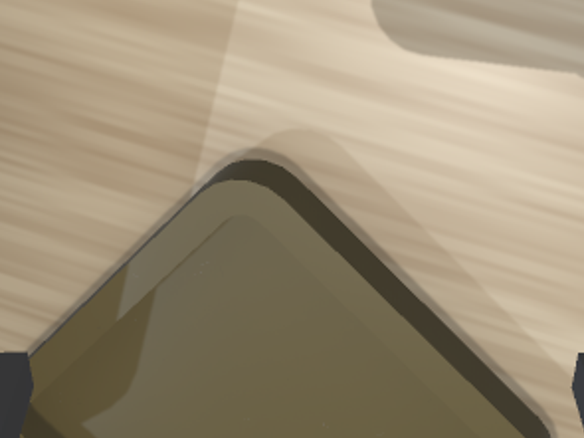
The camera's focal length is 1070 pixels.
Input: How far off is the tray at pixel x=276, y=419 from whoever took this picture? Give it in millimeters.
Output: About 249 mm.
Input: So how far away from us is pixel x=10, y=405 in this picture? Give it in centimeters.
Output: Roughly 11.8 cm.
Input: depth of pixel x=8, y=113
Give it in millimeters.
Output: That's 236 mm.
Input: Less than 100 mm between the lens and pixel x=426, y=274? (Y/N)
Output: N
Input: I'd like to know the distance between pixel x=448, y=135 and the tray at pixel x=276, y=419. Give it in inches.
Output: 3.2 in
